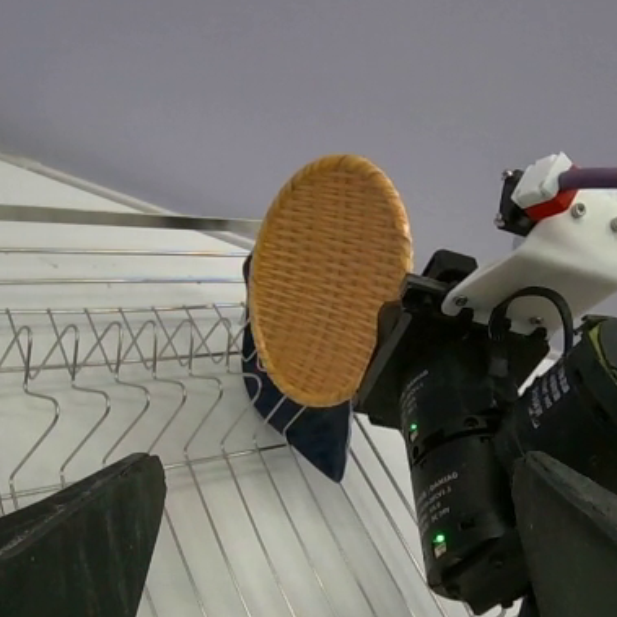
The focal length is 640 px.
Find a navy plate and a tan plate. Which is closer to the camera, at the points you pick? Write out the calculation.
Navy plate: pixel (310, 428), depth ≈ 51.4 cm
Tan plate: pixel (326, 280), depth ≈ 43.6 cm
Depths: 43.6 < 51.4
Closer: tan plate
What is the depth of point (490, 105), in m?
0.660
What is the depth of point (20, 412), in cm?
47.1
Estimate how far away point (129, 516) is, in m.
0.129
